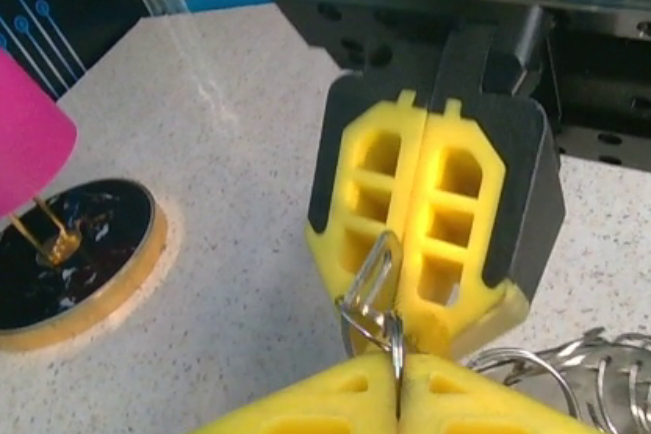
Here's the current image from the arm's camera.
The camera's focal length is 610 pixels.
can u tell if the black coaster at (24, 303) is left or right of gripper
left
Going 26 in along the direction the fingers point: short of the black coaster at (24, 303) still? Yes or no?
No.
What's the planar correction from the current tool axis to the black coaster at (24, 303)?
Left 10.5 in and down 8.2 in.
